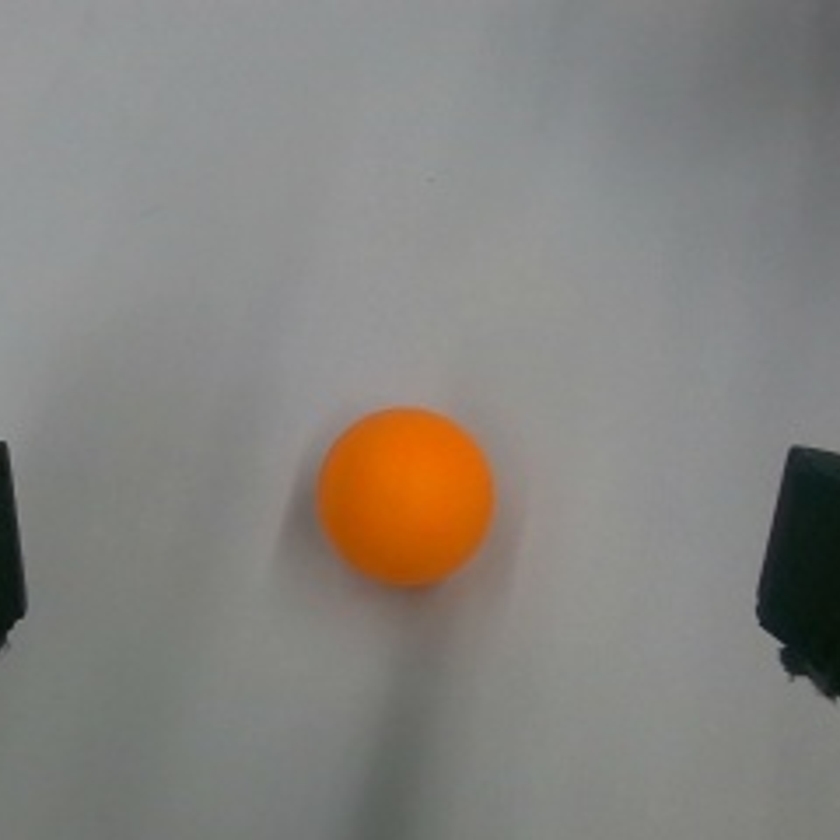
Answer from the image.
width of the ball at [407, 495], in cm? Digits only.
3.9
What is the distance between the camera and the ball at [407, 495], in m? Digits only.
0.159
